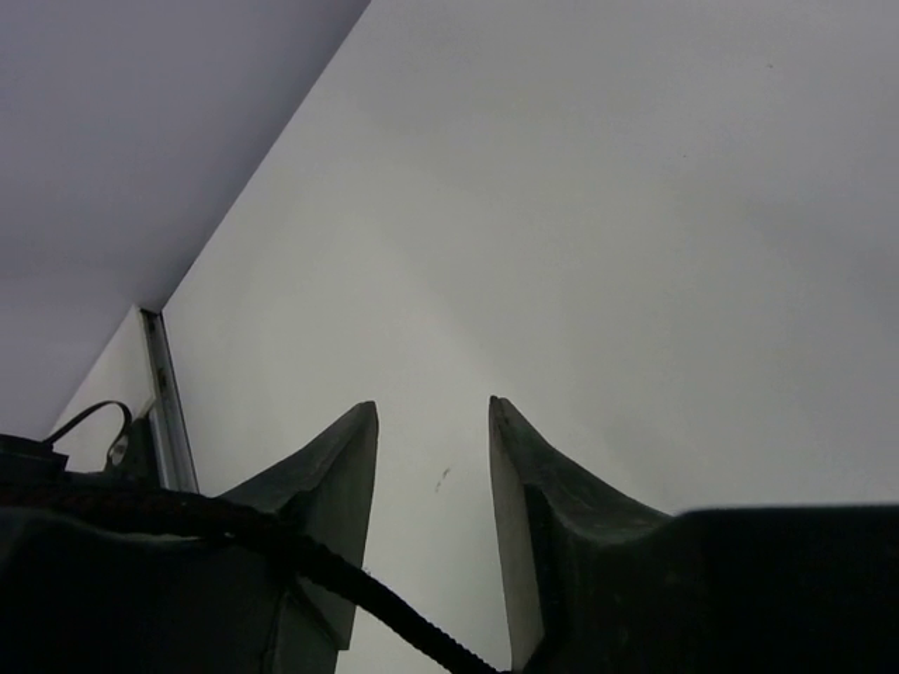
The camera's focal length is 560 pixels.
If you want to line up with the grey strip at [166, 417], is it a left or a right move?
left
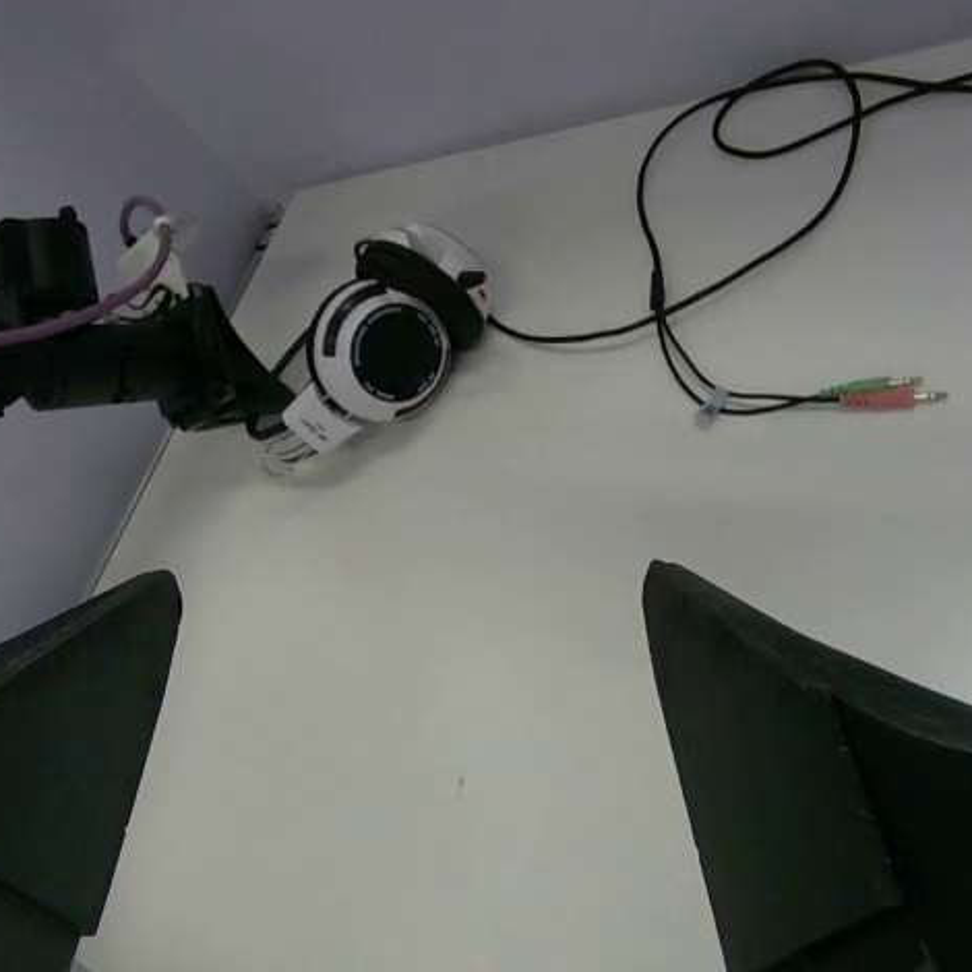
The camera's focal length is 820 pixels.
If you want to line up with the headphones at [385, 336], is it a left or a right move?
left
